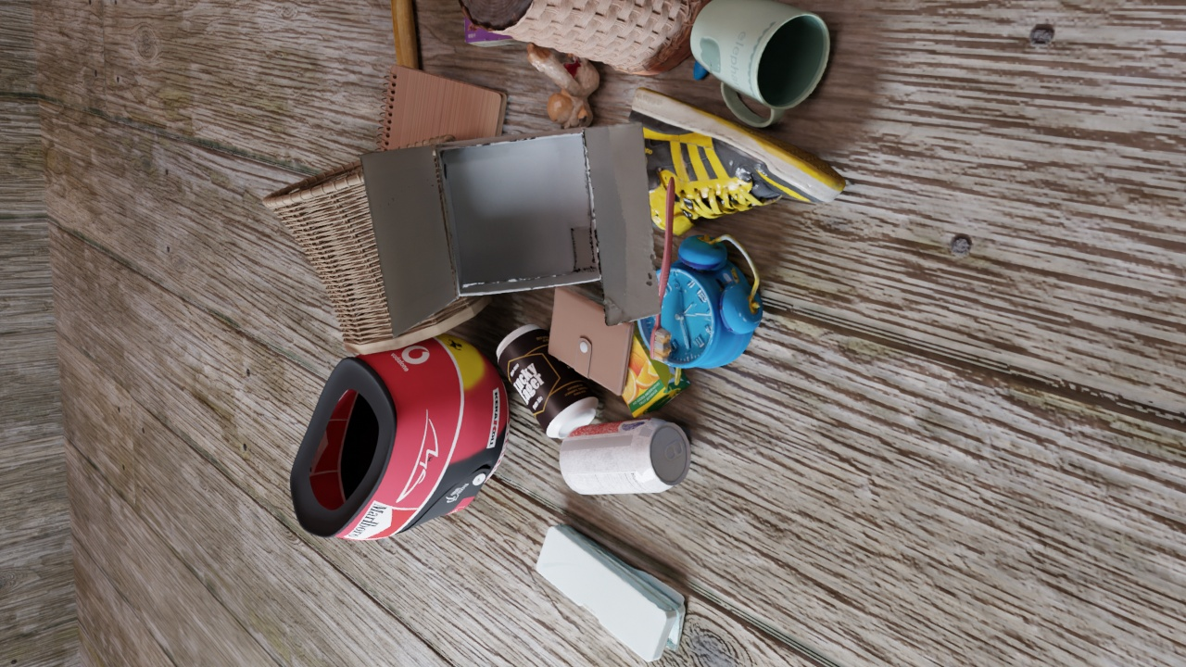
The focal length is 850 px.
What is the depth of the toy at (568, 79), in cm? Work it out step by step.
Edge pixels: (562, 53), (562, 128)
Actual size across the line of sight ≈ 8.2 cm
Size in the image = 128 - 53 = 75 px
Depth = focal length * actual size / size in the image = 850 * 8.2 / 75 = 92.9 cm
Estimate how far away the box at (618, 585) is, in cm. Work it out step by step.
Edge pixels: (540, 551), (679, 640)
Actual size across the line of sight ≈ 19.3 cm
Size in the image = sqrt((679 - 540)^2 + (640 - 551)^2) = 165 px
Depth = focal length * actual size / size in the image = 850 * 19.3 / 165 = 99.4 cm
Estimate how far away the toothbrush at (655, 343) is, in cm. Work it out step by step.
Edge pixels: (667, 181), (660, 360)
Actual size across the line of sight ≈ 16.8 cm
Size in the image = sqrt((667 - 660)^2 + (360 - 181)^2) = 179 px
Depth = focal length * actual size / size in the image = 850 * 16.8 / 179 = 79.8 cm
